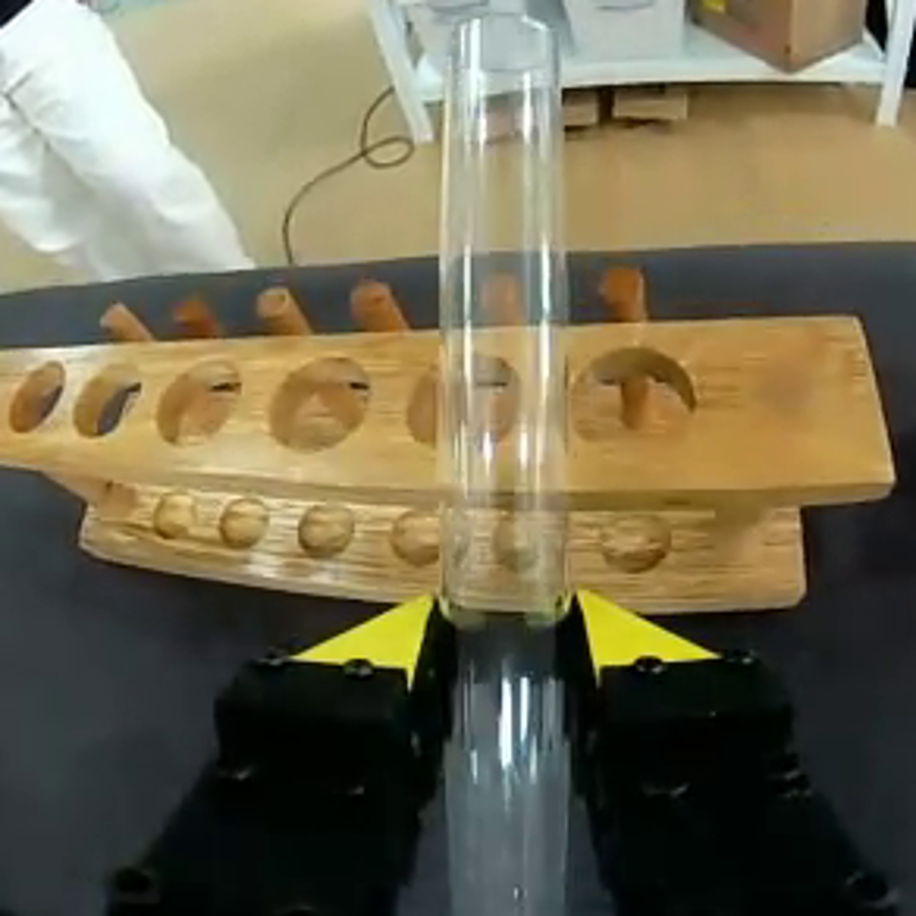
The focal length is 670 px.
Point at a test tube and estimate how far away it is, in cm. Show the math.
Pixel: (506, 578)
Edge pixels: (443, 533), (566, 533)
Span in pixels = 566 - 443 = 123 px
Actual span ≈ 1.9 cm
Depth = focal length × actual span / span in pixels = 670 × 1.9 / 123 = 10.3 cm
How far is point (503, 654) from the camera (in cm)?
10.0
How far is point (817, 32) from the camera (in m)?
1.190
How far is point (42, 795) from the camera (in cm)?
15.2
